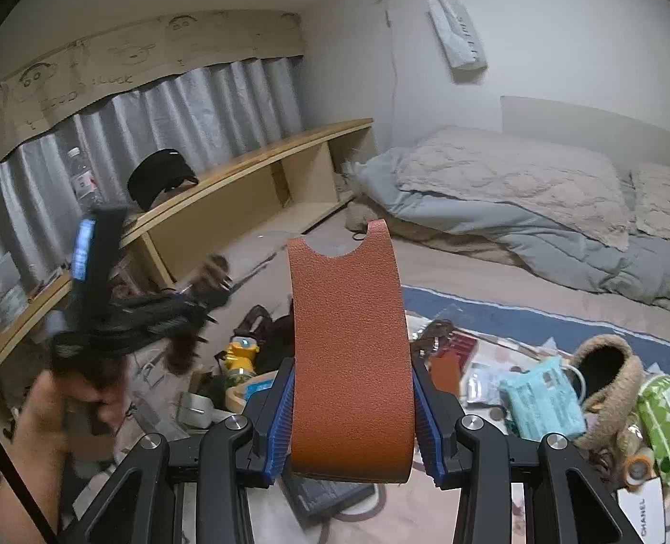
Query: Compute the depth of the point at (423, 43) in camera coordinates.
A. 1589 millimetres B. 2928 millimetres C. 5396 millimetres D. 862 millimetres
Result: D. 862 millimetres
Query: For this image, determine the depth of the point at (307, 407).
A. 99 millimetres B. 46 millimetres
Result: A. 99 millimetres
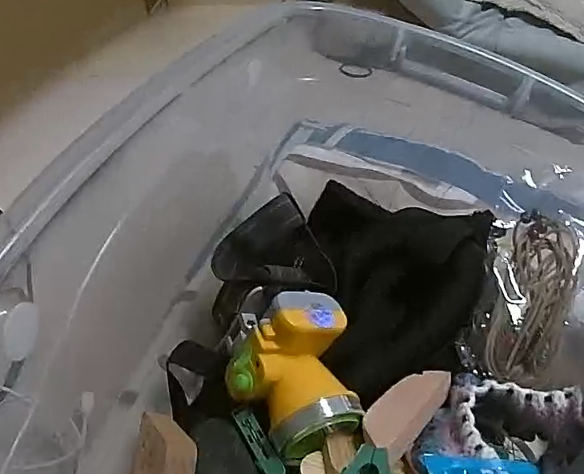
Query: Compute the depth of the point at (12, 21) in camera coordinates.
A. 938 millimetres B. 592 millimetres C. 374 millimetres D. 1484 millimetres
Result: B. 592 millimetres
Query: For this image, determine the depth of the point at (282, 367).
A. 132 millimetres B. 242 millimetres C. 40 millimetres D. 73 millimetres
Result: B. 242 millimetres
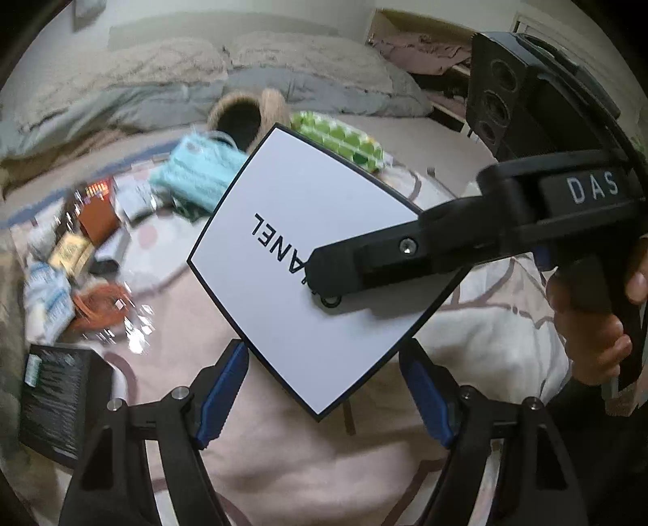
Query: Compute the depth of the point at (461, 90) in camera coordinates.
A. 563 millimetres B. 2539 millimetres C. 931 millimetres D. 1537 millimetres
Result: C. 931 millimetres
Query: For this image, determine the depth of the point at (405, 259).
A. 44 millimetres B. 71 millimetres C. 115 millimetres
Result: B. 71 millimetres
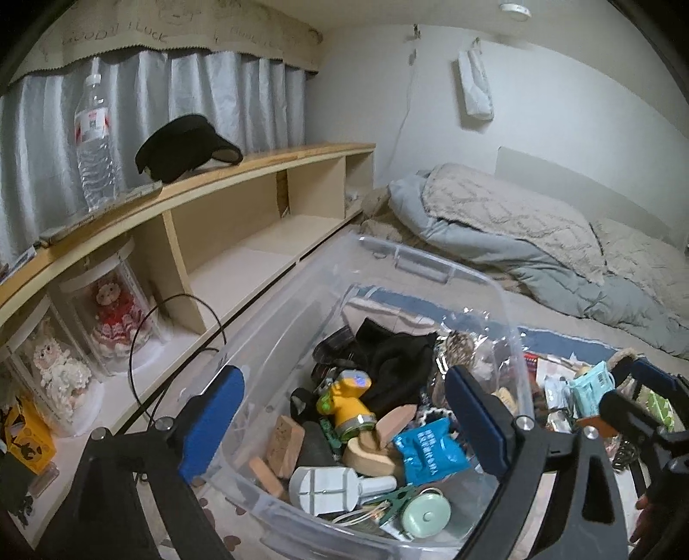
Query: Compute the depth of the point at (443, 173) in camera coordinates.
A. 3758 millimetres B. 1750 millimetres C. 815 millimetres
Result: C. 815 millimetres
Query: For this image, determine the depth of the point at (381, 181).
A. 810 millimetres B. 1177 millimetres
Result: B. 1177 millimetres
